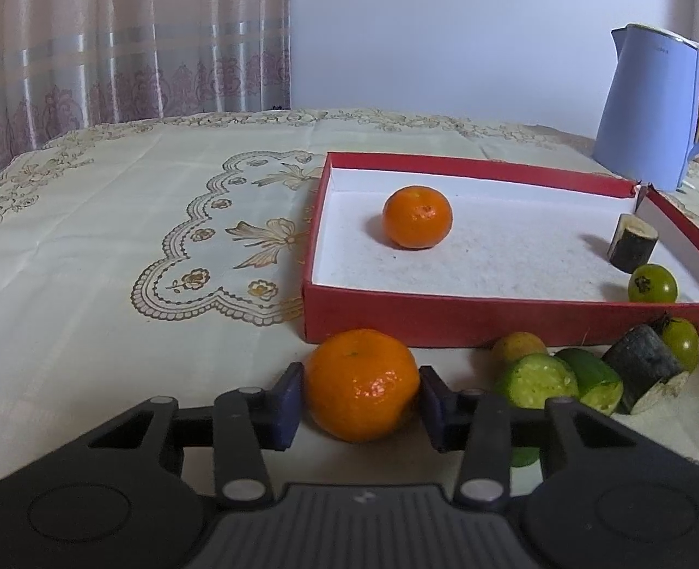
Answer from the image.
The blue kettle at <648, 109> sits 40.8 centimeters from the camera.
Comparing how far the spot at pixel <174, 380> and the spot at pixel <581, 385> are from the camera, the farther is the spot at pixel <174, 380>.
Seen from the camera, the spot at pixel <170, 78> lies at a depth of 84.1 centimeters.
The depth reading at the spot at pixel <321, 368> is 13.6 centimeters.
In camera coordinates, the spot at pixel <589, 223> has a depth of 31.6 centimeters.
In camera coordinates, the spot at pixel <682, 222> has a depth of 27.4 centimeters.
